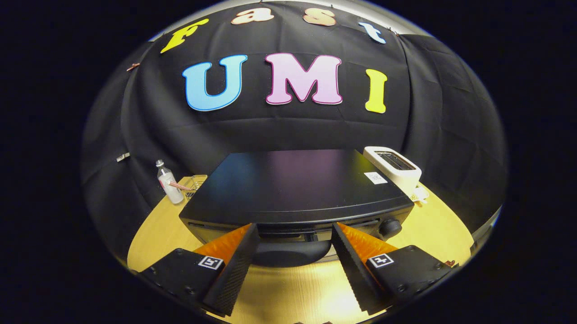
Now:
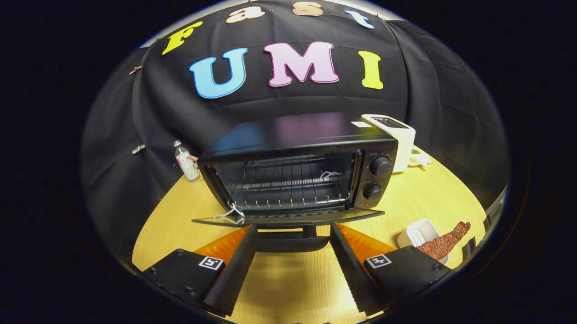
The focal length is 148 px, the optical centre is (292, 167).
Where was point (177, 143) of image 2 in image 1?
[160, 163]
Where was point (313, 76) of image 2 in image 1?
[314, 96]
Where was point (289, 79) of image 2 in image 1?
[289, 97]
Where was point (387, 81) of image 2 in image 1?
[390, 104]
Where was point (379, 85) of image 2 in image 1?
[382, 109]
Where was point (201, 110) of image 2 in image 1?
[189, 124]
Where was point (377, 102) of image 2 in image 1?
[378, 127]
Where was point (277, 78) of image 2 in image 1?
[275, 95]
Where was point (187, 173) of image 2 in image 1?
[171, 196]
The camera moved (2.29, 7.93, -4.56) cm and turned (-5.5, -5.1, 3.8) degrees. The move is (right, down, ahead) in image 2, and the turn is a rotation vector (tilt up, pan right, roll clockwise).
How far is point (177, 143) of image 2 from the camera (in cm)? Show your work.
Match in image 1: (160, 163)
Lens distortion: too large to triangulate
Estimated depth ~ 39.6 cm
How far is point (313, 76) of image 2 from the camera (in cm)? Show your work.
Match in image 1: (314, 96)
Lens distortion: too large to triangulate
Estimated depth ~ 57.9 cm
